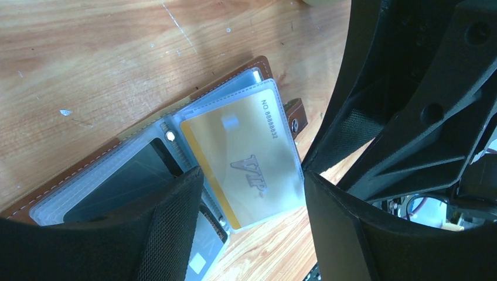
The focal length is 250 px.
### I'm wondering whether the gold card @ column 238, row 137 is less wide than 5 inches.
Yep.

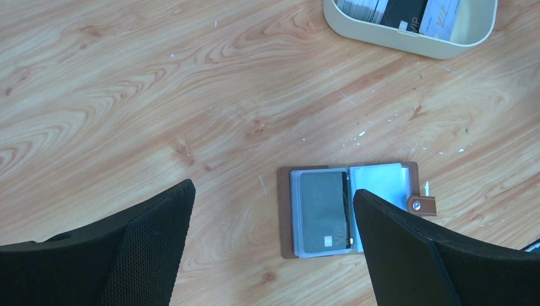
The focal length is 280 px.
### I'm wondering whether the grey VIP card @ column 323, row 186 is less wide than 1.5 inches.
Nope.

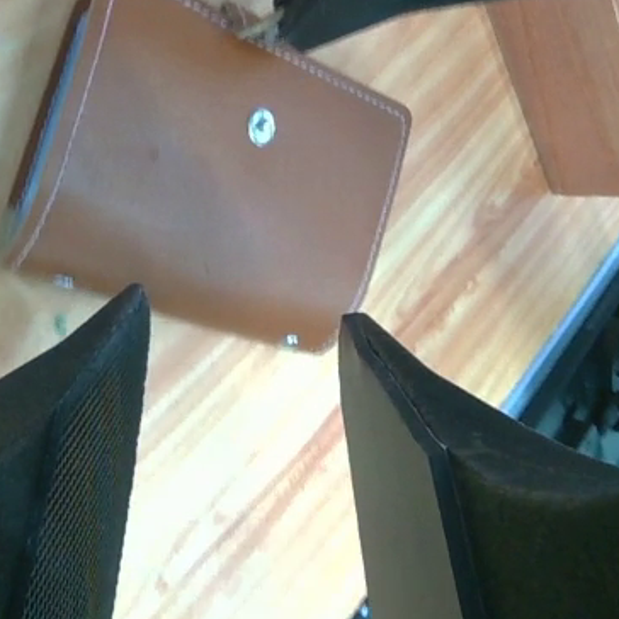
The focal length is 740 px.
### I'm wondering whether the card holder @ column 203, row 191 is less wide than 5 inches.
Yep.

